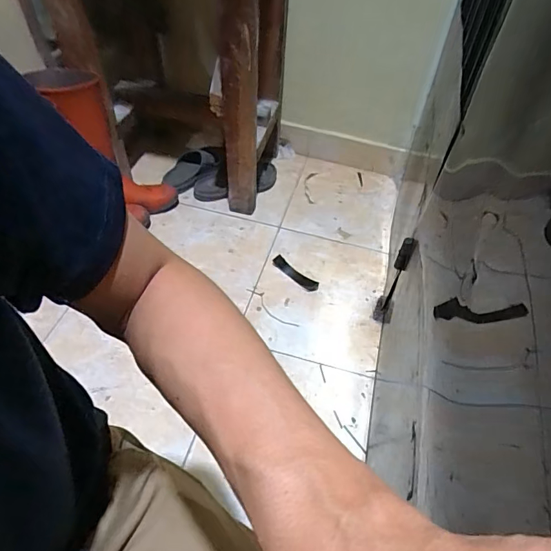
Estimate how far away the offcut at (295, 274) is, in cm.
110.5
